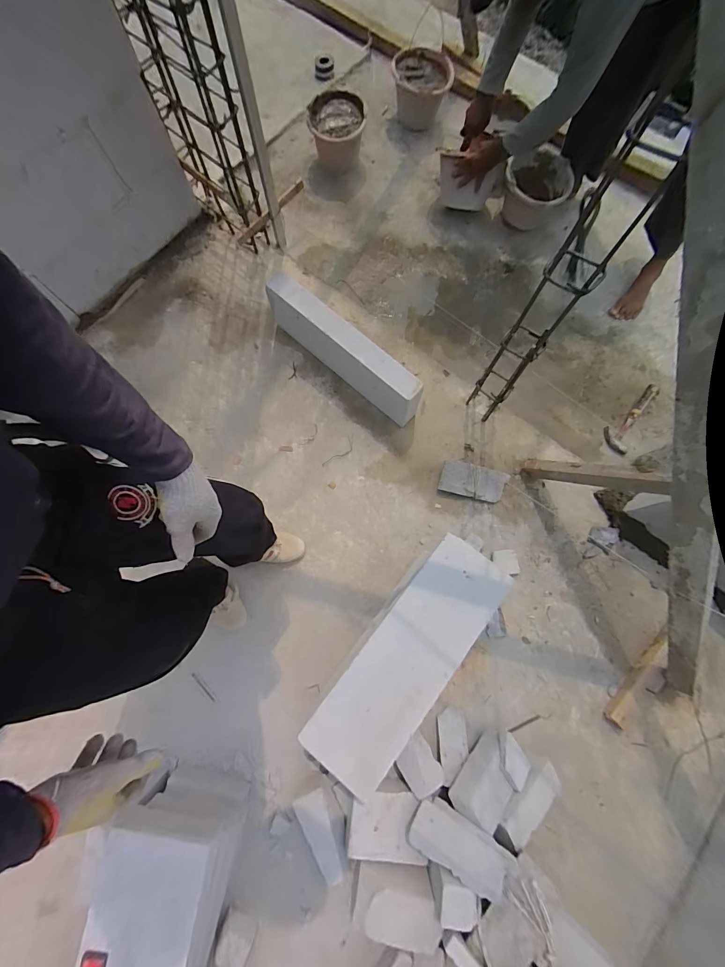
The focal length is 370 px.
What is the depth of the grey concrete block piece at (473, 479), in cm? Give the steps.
Endpoints: (439, 474), (503, 488)
Real size ≈ 20.8 cm
Size in the image = sqrt((503 - 439)^2 + (488 - 474)^2) = 66 px
Depth = focal length * real size / size in the image = 370 * 20.8 / 66 = 116.6 cm
